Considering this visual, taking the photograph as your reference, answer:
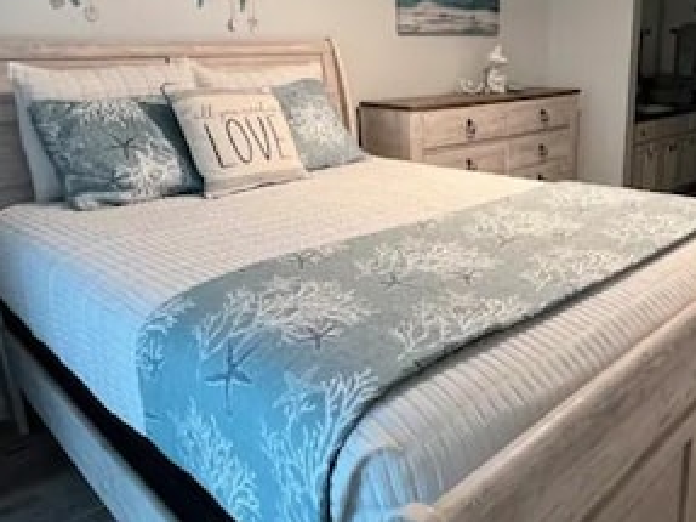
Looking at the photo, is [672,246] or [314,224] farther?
[314,224]

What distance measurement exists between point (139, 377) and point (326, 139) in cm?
148

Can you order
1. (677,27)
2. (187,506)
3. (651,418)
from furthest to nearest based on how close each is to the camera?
(677,27)
(187,506)
(651,418)

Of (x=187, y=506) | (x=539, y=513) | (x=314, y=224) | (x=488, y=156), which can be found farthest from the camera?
(x=488, y=156)

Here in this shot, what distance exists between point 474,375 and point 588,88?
3.82 m

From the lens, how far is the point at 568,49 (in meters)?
4.21

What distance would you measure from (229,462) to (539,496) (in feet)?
1.69

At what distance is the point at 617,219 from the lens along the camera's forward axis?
1587 millimetres

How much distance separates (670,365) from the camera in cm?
100

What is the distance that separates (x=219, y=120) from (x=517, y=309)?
58.6 inches

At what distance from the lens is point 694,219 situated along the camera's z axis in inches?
60.4

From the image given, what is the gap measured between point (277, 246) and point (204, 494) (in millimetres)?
575

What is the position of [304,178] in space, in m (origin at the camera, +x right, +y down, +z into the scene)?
(-0.14, -0.32, 2.39)

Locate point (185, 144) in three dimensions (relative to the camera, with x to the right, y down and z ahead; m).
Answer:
(-0.53, -0.41, 2.28)

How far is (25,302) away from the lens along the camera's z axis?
1.96 meters

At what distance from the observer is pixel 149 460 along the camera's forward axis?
59.5 inches

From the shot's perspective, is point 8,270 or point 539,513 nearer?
point 539,513

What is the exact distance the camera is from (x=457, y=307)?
3.70 feet

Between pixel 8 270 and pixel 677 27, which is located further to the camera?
pixel 677 27

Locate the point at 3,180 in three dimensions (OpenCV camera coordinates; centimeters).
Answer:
(-115, -29, 238)

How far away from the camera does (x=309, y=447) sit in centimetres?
90

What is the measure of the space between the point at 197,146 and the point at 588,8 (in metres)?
3.11

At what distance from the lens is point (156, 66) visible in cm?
248
